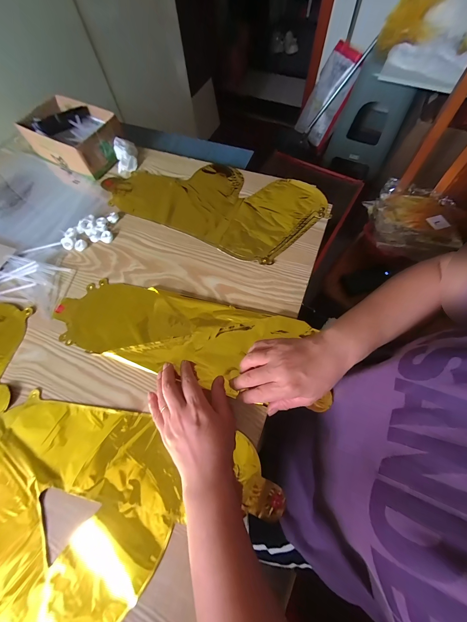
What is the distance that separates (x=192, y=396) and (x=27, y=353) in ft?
0.952

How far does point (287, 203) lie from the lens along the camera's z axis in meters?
0.457

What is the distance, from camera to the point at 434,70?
47.00 inches

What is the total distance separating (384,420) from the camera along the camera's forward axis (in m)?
0.215

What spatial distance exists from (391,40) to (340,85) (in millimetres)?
461

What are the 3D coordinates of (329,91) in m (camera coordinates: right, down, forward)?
(0.669, -1.528, 1.591)

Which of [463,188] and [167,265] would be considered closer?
[167,265]

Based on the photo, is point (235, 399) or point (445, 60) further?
point (445, 60)

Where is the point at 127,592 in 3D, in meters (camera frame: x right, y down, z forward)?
(-0.115, 0.305, 0.247)

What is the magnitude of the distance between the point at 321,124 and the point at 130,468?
219.5cm

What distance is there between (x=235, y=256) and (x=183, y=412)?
0.879ft

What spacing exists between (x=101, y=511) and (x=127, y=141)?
2.229ft

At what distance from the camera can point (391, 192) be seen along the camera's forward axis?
78.7 cm

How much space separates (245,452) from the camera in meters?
0.326

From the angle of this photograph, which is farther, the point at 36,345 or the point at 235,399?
the point at 36,345

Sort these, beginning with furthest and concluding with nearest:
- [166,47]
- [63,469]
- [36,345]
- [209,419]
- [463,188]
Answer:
[166,47] → [463,188] → [36,345] → [63,469] → [209,419]

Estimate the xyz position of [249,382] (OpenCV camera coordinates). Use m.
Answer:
(0.020, 0.089, 0.283)

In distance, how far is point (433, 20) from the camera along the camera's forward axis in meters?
1.558

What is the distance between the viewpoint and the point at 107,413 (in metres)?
0.320

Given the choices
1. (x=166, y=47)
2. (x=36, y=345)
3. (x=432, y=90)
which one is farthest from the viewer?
(x=432, y=90)

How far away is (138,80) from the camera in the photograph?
1093 millimetres

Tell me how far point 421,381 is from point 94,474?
38.1 centimetres

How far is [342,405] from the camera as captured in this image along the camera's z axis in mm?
290
